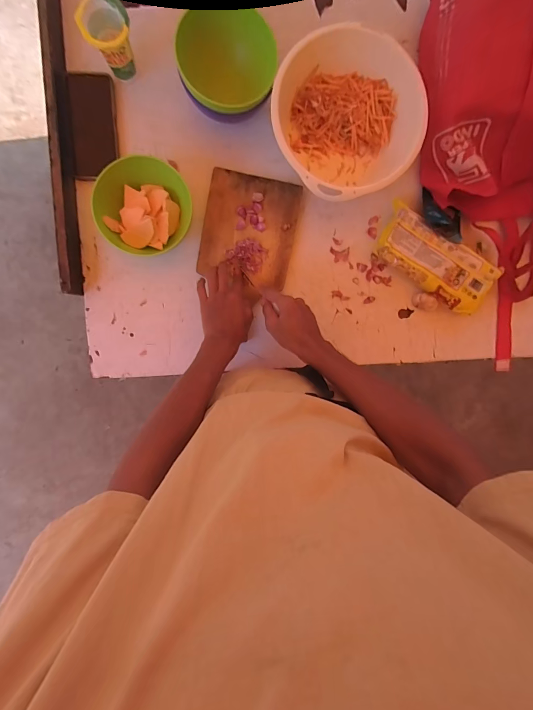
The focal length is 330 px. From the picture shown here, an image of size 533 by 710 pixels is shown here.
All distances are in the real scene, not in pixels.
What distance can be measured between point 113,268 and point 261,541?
53.9cm

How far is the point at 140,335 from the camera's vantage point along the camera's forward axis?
2.011 feet

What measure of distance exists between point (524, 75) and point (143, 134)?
605 millimetres

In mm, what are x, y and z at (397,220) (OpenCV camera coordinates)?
(231, -238, 586)

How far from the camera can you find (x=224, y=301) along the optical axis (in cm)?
53.6

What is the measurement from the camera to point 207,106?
546mm

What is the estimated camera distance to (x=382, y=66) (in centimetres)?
53.9

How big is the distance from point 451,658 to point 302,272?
0.559 m

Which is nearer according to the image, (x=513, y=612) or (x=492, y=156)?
(x=513, y=612)

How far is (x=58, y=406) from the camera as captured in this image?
4.370 ft

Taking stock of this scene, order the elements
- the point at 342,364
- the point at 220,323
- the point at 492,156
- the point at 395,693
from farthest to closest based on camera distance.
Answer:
the point at 492,156
the point at 220,323
the point at 342,364
the point at 395,693

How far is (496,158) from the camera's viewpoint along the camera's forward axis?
1.901 ft

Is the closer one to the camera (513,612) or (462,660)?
(462,660)

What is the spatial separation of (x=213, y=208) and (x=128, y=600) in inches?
22.28

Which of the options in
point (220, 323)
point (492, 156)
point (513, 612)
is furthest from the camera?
point (492, 156)

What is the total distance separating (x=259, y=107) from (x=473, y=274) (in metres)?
0.478

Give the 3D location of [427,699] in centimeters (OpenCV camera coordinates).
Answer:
(6.6, 14.2, 13.6)

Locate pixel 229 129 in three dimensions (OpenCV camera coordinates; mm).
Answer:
(-64, -395, 581)

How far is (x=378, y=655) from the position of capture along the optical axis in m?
0.153

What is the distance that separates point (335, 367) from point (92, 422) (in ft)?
4.060

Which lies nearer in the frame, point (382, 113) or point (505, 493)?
point (505, 493)

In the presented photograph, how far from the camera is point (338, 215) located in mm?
621

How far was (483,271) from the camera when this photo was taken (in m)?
0.604
